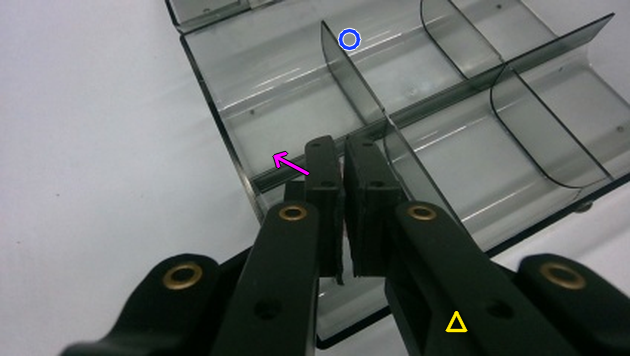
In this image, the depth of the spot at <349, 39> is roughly 174 mm.
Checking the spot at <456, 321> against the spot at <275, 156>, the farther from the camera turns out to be the spot at <275, 156>.
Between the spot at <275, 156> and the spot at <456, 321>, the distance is 116 mm.
